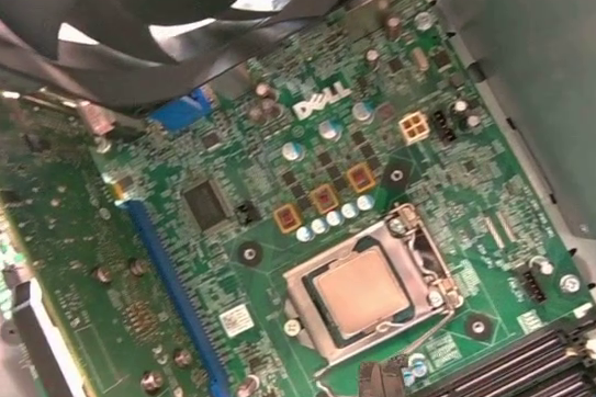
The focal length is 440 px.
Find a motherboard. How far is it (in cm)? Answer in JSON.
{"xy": [345, 215], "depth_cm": 18.7}
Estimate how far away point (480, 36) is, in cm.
18.7
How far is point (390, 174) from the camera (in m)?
0.193
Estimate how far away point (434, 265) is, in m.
0.188
